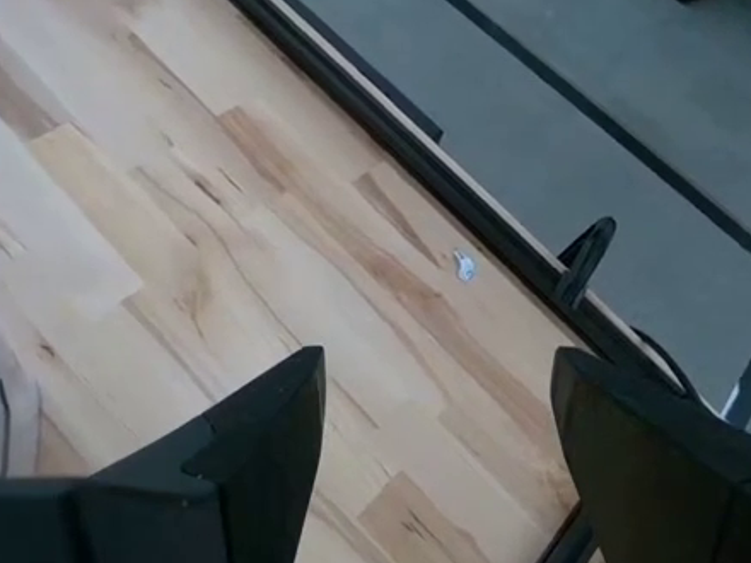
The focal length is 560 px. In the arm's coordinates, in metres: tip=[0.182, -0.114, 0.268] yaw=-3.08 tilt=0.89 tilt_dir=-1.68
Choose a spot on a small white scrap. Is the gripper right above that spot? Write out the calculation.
Small white scrap: pixel (465, 265)
Going straight down, the gripper lands at: (317, 520)
Offset right in the picture ≈ 0.108 m
Offset up in the picture ≈ 0.196 m
Picture right, in the arm's axes = (cos(yaw), sin(yaw)) = (cos(-3.08), sin(-3.08)) = (-0.998, -0.062)
Picture up, in the arm's axes = (-sin(yaw), cos(yaw)) = (0.062, -0.998)
Move = offset right * picture right + offset up * picture up = 0.108 * (-0.998, -0.062) + 0.196 * (0.062, -0.998) = (-0.096, -0.202) m
Target = tip + move = (0.182, -0.114) + (-0.096, -0.202) = (0.086, -0.316) m
Distance to move = sqrt((-0.096)^2 + (-0.202)^2) = 0.224 m
Lined up (within 0.02 m)? 0.224 >= 0.02, so no
